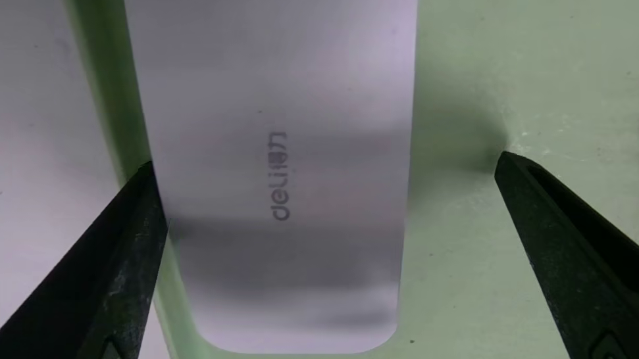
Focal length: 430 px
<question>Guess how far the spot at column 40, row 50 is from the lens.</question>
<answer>123 mm</answer>
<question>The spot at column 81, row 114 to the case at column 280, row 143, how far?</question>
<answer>76 mm</answer>
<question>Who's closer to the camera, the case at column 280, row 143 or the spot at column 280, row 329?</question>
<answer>the case at column 280, row 143</answer>
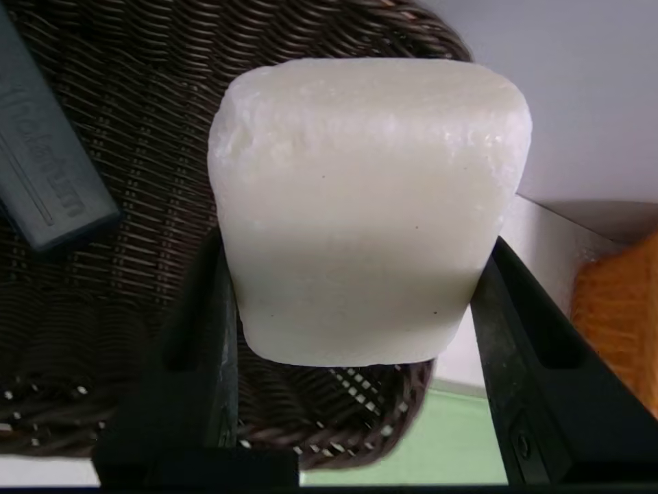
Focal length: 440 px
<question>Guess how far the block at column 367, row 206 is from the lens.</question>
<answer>84 mm</answer>
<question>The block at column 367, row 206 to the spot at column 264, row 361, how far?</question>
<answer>155 mm</answer>
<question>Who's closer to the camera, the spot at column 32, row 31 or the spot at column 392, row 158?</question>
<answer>the spot at column 392, row 158</answer>
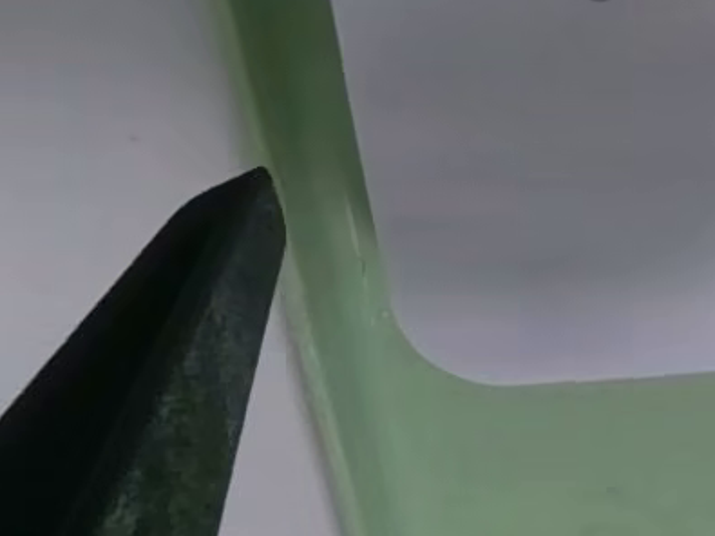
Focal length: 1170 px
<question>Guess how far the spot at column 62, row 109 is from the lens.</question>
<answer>186 mm</answer>
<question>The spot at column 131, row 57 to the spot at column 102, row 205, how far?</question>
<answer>25 mm</answer>
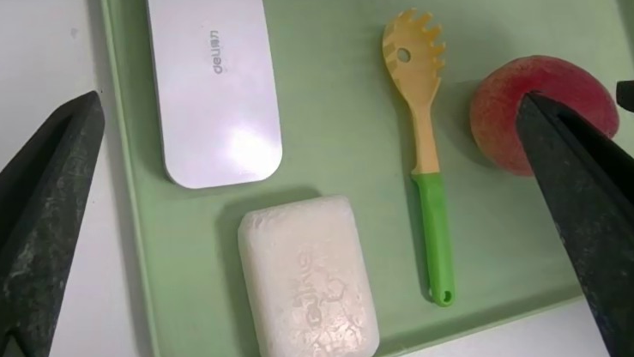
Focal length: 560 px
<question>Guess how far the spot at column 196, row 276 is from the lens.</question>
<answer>290 mm</answer>
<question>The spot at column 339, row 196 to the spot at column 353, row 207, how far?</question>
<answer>28 mm</answer>
